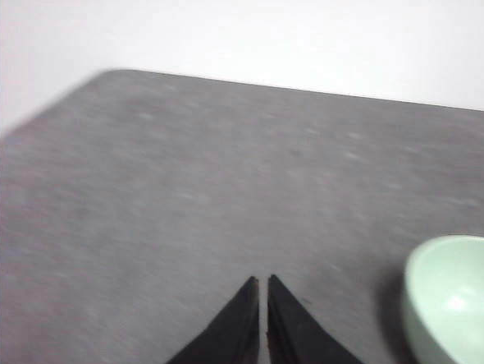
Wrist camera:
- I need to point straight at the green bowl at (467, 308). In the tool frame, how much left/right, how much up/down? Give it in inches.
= 5.7 right / 3.9 down
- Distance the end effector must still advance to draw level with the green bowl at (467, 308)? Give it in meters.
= 0.119
